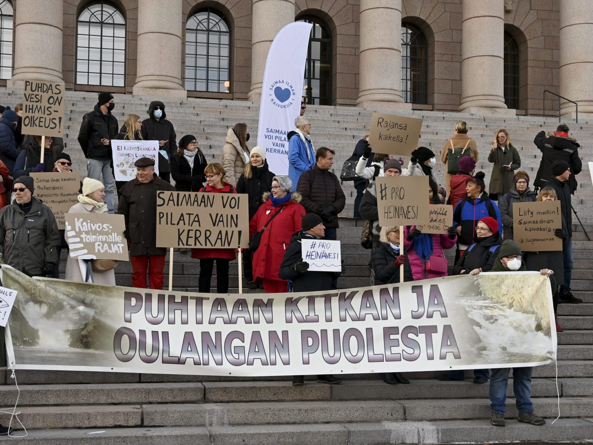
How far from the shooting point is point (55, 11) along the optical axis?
23.8m

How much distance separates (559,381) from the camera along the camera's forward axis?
31.6 ft

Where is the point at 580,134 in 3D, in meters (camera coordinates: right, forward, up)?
(7.58, 22.86, 2.36)

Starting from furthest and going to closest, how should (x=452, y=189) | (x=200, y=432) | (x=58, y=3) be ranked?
1. (x=58, y=3)
2. (x=452, y=189)
3. (x=200, y=432)

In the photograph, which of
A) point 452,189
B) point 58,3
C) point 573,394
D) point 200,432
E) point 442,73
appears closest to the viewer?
point 200,432

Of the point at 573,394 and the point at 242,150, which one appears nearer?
the point at 573,394

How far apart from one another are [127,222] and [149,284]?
0.82 m

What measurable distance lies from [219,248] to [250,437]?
2.75 metres

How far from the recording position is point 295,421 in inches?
331

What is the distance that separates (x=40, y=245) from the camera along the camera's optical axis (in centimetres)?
927

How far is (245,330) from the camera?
8.89m

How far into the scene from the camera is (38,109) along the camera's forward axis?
12.0 meters

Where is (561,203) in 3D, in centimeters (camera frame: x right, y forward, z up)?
(342, 1107, 24)

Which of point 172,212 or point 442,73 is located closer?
point 172,212

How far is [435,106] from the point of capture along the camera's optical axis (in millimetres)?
31840

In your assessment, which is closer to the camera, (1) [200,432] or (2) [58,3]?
(1) [200,432]

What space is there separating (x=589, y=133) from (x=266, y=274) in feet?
51.8

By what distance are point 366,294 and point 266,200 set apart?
2263 mm

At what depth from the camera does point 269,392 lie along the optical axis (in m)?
8.80

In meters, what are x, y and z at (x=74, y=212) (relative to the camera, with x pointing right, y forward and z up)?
(-2.41, 9.20, 0.10)

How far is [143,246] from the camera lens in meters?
10.1

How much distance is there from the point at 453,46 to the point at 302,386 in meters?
25.6

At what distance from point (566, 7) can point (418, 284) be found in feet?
67.9
